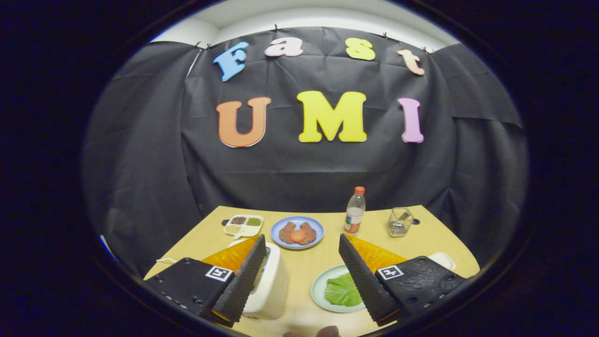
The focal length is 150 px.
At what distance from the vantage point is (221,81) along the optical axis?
672mm

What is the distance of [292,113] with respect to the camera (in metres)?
0.745

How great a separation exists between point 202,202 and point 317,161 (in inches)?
32.05

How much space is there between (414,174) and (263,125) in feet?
3.170

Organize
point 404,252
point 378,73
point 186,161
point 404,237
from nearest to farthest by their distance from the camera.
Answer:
point 404,252 → point 404,237 → point 378,73 → point 186,161

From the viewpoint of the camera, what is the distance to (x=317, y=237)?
515mm

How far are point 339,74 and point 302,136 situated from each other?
48.0cm

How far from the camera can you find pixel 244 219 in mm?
628

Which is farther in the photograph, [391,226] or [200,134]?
[200,134]

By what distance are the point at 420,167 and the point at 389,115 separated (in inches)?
16.60

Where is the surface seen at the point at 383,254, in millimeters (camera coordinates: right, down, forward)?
(64, 77, 90)

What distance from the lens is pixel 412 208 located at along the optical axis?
2.124 feet

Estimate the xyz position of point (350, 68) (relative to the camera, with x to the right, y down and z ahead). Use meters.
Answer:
(0.269, -0.684, 0.633)

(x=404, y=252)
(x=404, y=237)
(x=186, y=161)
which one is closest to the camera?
(x=404, y=252)

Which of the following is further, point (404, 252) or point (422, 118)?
point (422, 118)

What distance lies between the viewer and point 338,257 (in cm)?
41.7

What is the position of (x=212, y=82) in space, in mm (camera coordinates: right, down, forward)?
(-587, -655, 659)

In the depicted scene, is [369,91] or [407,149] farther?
[407,149]

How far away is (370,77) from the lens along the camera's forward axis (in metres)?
0.639

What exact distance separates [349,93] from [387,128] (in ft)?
0.989

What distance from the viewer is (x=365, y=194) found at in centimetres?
81.6

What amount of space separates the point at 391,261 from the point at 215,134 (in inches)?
37.38

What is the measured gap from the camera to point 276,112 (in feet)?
2.448
